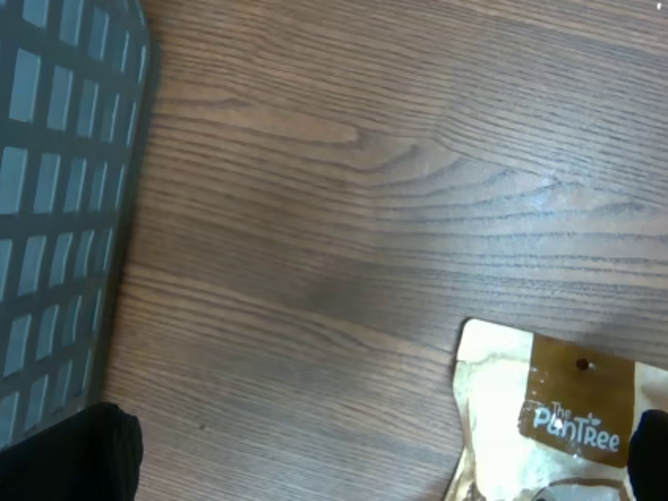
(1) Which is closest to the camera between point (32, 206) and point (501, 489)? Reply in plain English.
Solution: Point (32, 206) is closer.
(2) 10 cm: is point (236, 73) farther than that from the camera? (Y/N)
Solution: Y
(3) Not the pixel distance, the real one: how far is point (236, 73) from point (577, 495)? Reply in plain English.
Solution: Roughly 35.3 cm.
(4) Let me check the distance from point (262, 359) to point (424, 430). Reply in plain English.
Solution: Best guess: 11.7 cm.
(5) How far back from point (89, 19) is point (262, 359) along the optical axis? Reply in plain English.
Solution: 10.0 cm farther.
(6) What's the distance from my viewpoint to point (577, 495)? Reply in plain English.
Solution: 32.0 cm or so.
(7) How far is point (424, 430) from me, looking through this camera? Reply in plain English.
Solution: I'd estimate 33.6 cm.
